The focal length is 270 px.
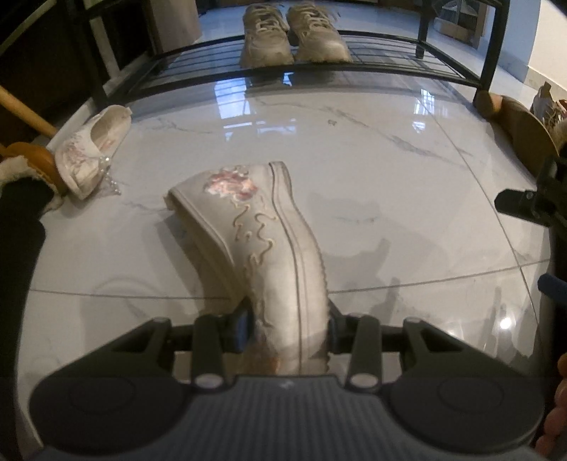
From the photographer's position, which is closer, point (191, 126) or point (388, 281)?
point (388, 281)

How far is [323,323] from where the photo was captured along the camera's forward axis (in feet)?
0.390

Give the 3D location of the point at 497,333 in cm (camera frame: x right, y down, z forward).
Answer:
(18.6, 8.2, 16.1)

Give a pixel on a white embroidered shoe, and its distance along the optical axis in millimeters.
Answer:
(262, 241), 141 millimeters

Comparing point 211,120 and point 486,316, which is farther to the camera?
point 211,120

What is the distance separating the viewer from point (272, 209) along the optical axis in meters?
0.156

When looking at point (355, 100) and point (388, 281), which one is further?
point (355, 100)

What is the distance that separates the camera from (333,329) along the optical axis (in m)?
0.110

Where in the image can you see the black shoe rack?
(372, 67)

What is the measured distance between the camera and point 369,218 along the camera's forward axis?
240mm

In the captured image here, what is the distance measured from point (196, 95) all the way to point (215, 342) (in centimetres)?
49.1

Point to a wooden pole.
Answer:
[25, 113]

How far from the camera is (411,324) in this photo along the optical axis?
92 mm

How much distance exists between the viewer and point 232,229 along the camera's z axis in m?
0.152

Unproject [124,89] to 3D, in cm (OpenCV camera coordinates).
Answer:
(-33.9, -31.9, 41.4)

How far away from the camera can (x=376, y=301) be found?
0.641 feet

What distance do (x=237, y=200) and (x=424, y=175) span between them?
0.226 metres

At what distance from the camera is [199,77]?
361 mm

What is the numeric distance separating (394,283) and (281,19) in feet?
1.587

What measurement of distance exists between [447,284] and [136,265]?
29.4 centimetres
